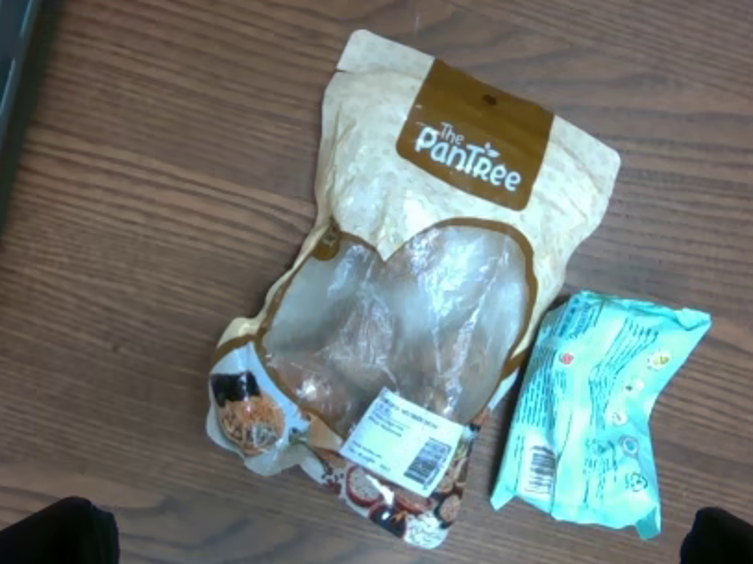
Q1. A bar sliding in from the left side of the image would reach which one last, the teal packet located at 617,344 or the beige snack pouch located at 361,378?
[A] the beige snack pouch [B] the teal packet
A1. B

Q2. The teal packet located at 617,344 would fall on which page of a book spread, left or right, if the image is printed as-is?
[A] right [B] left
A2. A

